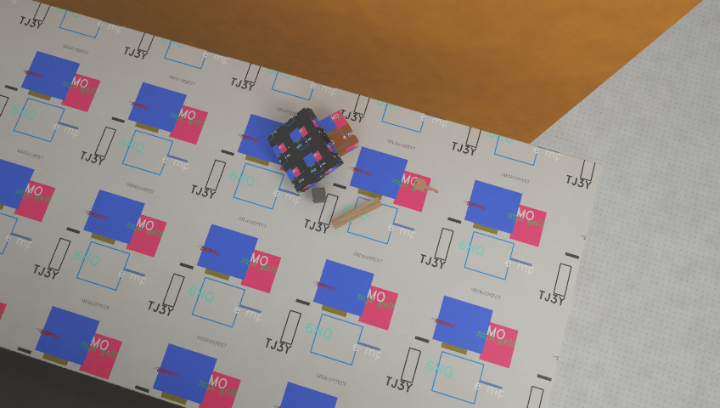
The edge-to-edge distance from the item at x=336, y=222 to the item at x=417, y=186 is 3.1 inches.
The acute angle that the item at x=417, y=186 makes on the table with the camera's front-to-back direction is 66°.
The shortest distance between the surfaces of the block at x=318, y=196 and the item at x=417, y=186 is 7.4 inches.
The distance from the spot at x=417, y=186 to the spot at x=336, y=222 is 7.4 inches.
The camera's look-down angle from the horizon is 80°.
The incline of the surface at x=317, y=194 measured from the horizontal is 0°.
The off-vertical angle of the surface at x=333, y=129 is 90°.
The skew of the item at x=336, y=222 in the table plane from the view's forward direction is 63°.
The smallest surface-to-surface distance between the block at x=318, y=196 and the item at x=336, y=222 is 1.6 inches.
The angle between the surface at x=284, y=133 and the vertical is 63°.
